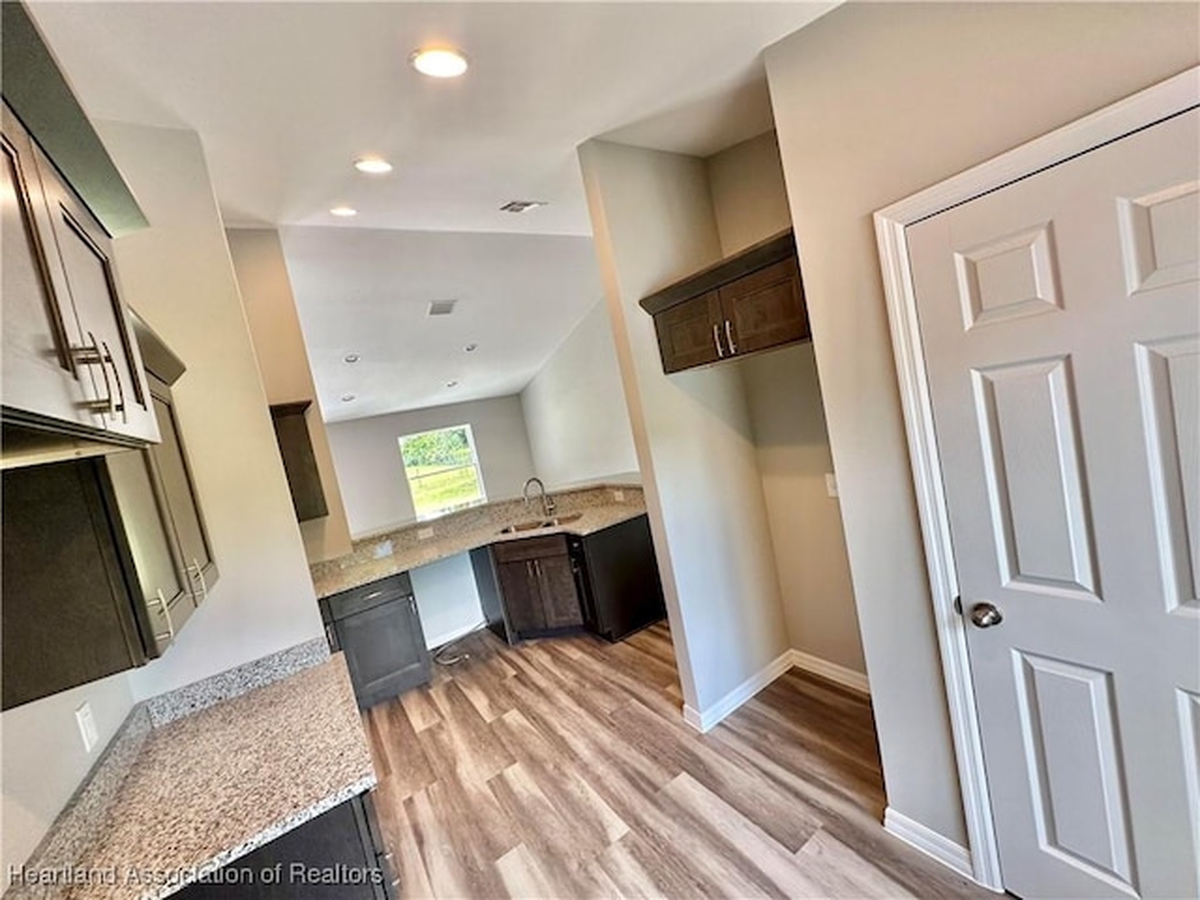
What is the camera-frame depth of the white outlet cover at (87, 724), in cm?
147.4
